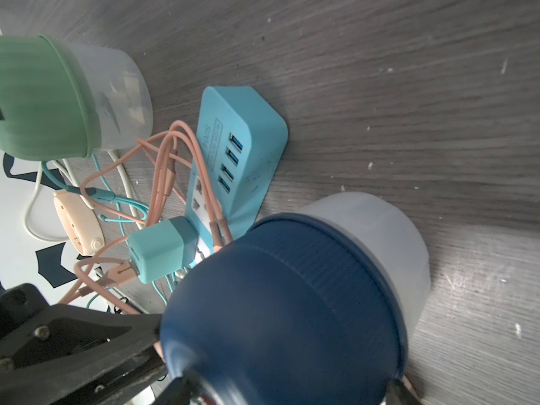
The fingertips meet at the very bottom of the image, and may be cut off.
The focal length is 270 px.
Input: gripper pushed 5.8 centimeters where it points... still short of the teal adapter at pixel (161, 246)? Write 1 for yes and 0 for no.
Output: 1
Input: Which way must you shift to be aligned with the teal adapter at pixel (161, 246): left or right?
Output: left
